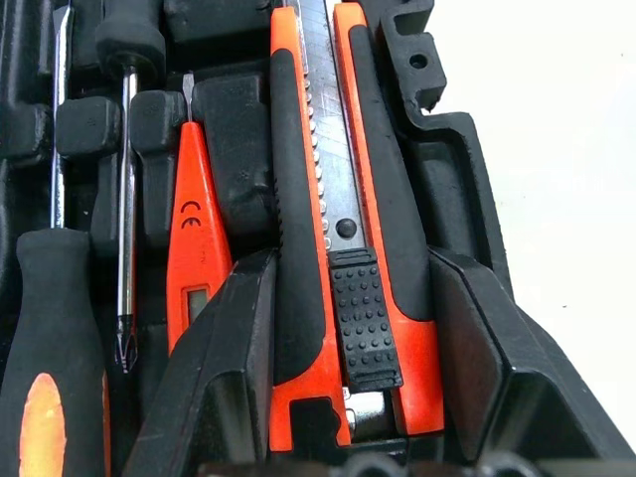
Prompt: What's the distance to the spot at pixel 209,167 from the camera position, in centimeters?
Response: 11 centimeters

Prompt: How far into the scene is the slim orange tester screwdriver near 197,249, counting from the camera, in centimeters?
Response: 10 centimeters

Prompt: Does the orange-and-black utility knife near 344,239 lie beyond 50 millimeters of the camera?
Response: yes

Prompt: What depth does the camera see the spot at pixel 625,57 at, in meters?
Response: 0.13 meters

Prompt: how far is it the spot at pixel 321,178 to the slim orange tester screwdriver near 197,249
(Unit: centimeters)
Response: 4 centimeters

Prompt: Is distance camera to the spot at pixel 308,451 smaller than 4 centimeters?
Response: no

